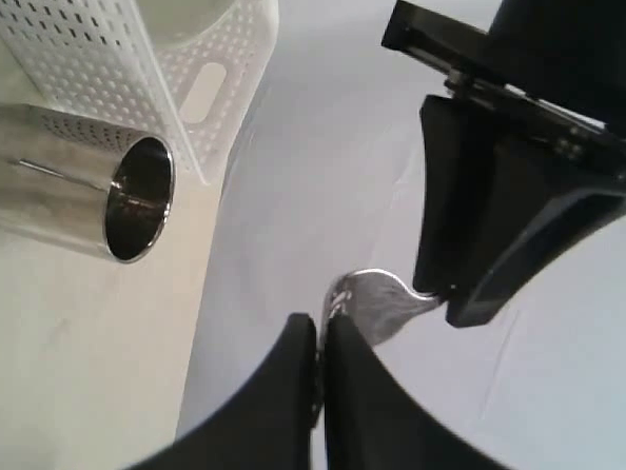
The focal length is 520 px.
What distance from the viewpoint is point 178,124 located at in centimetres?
26.4

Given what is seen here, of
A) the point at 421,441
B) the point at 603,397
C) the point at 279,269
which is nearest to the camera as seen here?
the point at 421,441

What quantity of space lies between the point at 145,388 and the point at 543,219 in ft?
1.584

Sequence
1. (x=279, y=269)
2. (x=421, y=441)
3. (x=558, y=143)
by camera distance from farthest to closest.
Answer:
(x=279, y=269) → (x=558, y=143) → (x=421, y=441)

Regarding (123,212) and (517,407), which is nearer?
(123,212)

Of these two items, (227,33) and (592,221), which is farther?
(227,33)

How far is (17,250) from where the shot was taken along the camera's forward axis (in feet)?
1.004

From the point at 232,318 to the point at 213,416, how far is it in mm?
903

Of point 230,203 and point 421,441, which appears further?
point 230,203

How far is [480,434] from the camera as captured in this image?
0.807 meters

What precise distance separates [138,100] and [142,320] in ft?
0.971

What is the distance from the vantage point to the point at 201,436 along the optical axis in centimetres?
6.8

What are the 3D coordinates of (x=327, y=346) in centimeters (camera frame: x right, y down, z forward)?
(0.3, 2.2, 10.2)

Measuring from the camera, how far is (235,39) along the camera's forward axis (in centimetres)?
35.8

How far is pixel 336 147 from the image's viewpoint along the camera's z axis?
35.29 inches

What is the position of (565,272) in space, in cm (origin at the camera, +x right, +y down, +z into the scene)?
(36.7, 5.4, 76.8)

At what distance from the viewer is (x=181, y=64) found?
372 millimetres

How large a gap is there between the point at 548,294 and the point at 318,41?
0.550 m

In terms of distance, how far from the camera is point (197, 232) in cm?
59.0

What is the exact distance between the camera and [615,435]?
760mm

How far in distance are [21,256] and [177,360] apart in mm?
342

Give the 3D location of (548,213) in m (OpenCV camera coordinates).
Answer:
(0.076, -0.007, 0.169)

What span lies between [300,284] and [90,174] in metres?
0.698
